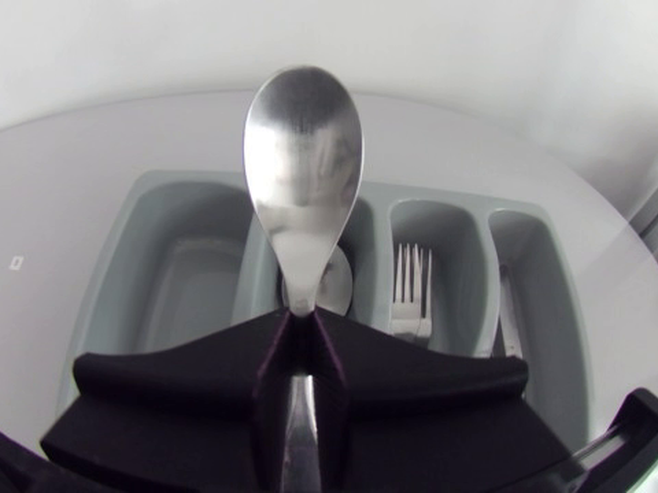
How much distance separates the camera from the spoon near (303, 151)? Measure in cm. The depth is 9.1 centimetres.
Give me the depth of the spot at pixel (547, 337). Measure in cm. I'd estimate 16.3 centimetres.
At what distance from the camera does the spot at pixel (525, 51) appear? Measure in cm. Estimated at 30.7 centimetres.
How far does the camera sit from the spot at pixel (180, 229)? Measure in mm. 194 millimetres or so.
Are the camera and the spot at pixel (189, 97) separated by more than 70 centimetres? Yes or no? no
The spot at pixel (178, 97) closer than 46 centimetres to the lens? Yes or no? yes
